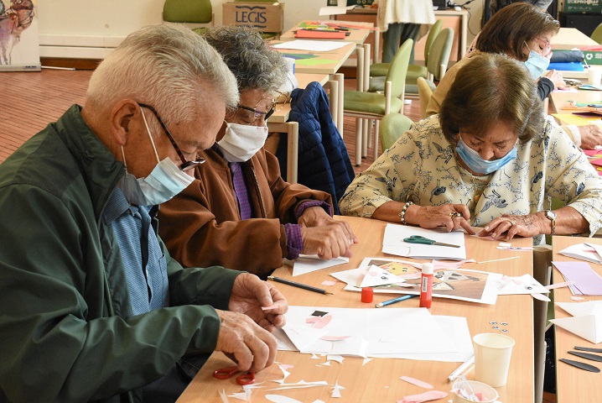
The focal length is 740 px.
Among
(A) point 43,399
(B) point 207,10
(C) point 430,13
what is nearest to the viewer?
(A) point 43,399

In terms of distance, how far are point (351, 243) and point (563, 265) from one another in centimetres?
61

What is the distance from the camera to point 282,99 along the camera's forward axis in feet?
11.5

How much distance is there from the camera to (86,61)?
9930mm

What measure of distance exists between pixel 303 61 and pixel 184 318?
3558mm

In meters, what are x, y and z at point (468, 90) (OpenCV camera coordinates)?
(0.52, -0.34, 2.28)

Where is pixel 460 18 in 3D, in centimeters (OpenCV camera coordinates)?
(191, -218, 885)

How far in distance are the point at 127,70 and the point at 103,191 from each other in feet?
0.77

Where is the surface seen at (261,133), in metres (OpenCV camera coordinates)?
(-0.12, -0.20, 2.24)

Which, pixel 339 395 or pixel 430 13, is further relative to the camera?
pixel 430 13

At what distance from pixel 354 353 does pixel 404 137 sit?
3.96 ft

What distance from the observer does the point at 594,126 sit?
340 cm

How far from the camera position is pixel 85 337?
4.22ft

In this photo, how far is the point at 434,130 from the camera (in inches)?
99.3

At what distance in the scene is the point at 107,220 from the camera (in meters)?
1.47

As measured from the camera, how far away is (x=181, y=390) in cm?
169

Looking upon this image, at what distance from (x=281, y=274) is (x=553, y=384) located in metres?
1.28

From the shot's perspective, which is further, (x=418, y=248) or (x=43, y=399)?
(x=418, y=248)

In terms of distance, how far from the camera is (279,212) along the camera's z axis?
98.0 inches

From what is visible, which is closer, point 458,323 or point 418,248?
point 458,323

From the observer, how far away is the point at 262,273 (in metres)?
2.12

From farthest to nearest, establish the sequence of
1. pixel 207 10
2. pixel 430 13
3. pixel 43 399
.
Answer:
pixel 207 10, pixel 430 13, pixel 43 399

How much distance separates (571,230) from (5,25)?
8.38m
